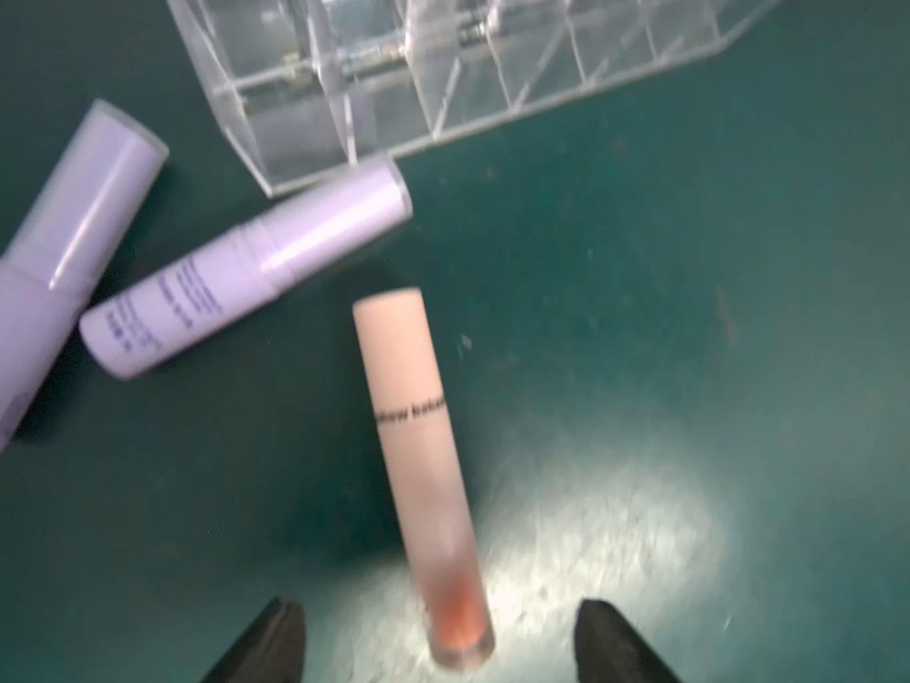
Input: Sideways distance, fingertips to the pink tube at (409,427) in meters? Return JSON. Use signs: + is right.
Output: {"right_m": -0.007}
Input: How far must I push the gripper forward so the fingertips line up with the pink tube in meters? Return JSON.
Output: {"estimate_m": 0.027}
Input: Determine the vertical component, in the gripper camera image, of the pink tube's offset from the gripper's pointing line. [meters] Return JSON. Count up as positive.
Output: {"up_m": 0.029}
